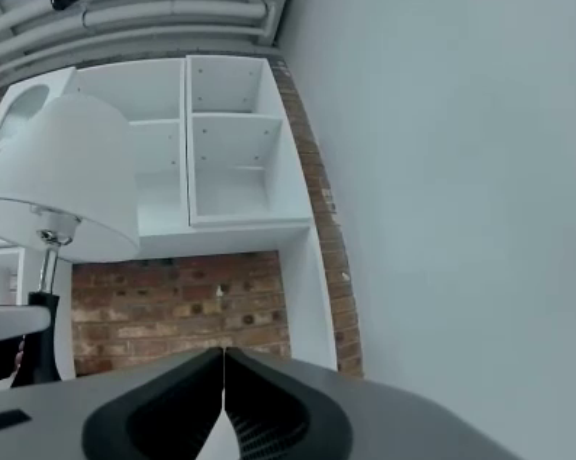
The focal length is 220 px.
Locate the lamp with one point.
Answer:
[52, 174]

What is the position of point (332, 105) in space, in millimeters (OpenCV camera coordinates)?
(220, -555, 949)

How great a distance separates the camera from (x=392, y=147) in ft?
2.317

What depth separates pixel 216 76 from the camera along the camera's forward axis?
2.302 feet

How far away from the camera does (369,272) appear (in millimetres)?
828

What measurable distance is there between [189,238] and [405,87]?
765 mm

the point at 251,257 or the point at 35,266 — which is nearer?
the point at 35,266

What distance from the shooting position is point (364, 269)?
2.778 ft

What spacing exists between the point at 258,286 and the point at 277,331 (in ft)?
0.568

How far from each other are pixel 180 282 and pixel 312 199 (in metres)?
0.634

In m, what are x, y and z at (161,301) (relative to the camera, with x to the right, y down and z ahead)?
(-0.405, 0.236, 0.613)

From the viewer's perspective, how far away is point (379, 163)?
766 millimetres

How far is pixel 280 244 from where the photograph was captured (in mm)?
684

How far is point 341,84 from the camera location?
34.58 inches

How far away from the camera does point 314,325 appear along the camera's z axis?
53.4 cm

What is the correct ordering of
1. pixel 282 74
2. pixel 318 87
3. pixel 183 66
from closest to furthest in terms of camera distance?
pixel 183 66
pixel 318 87
pixel 282 74

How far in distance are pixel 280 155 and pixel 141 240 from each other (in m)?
0.455

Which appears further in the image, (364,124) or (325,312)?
(364,124)
